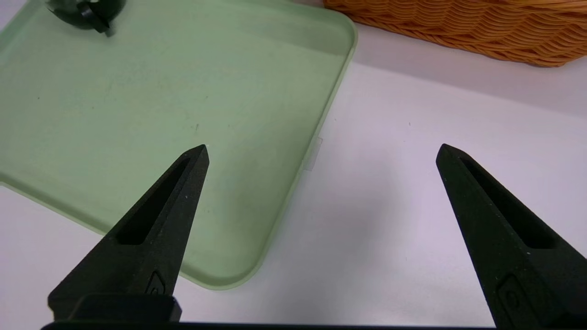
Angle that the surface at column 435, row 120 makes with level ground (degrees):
0
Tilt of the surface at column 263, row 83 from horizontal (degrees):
0
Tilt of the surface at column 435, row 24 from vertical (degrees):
20
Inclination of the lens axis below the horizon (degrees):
68
